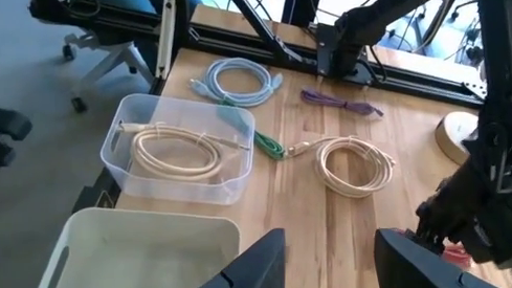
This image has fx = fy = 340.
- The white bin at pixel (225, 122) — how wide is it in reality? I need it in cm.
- In reality, the white bin at pixel (225, 122) is 20.4 centimeters wide.
